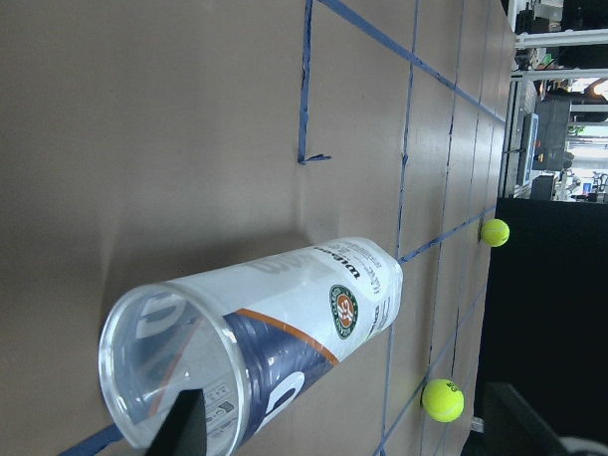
The point at [182, 105] lies at roughly 0.222 metres from the camera.
A straight line from the point at [182, 105] to the point at [569, 306] would be 1.485 metres long.
Relative to the camera, the point at [233, 136] sits at a depth of 0.259 metres.
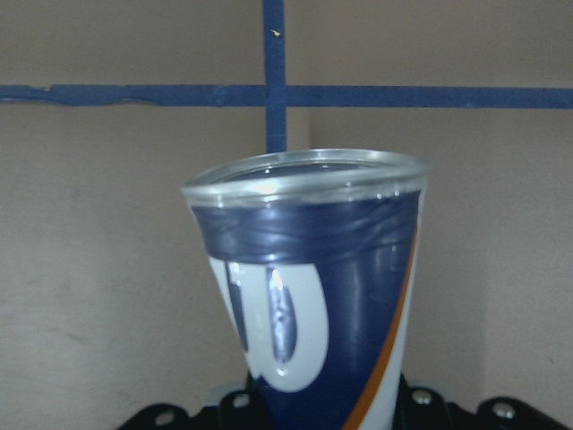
The point at [38, 309] lies at roughly 0.205 metres from the camera.
A straight line from the point at [204, 325] to the point at [160, 307] would be 0.024 metres long.
Relative to the camera, the point at [4, 205] sits at a depth of 0.195 metres.
